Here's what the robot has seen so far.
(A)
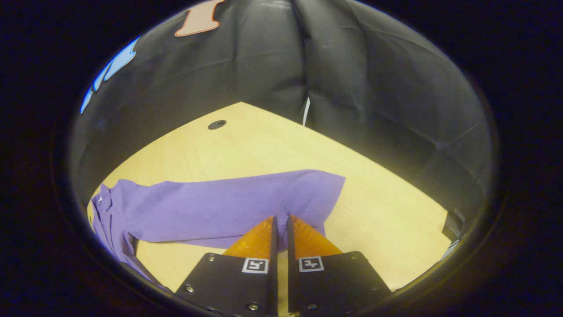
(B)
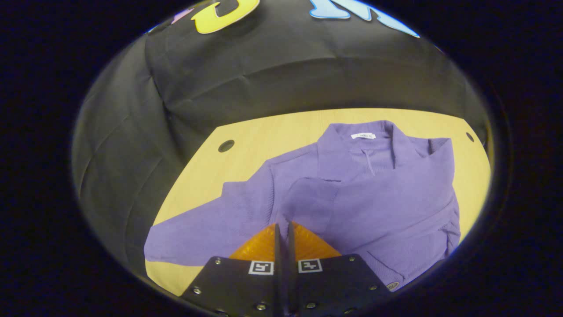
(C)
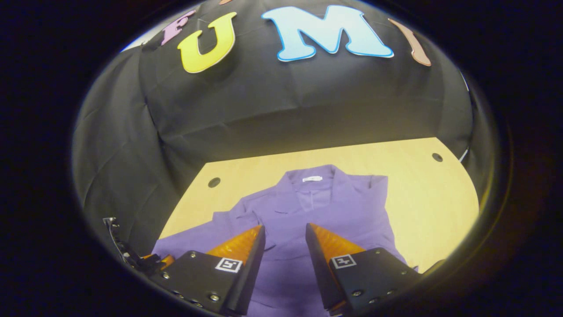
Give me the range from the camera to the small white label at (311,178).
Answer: 15.4 inches
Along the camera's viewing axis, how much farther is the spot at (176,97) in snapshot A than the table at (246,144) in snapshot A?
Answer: 1.9 inches
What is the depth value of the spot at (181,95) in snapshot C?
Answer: 17.5 inches
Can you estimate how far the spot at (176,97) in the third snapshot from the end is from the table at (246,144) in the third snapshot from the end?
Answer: 13.8 inches
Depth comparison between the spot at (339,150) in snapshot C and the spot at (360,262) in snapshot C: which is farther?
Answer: the spot at (339,150) in snapshot C
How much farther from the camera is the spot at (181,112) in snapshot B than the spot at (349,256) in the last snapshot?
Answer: 21.2 inches
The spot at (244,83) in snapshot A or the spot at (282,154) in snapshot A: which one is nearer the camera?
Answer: the spot at (282,154) in snapshot A
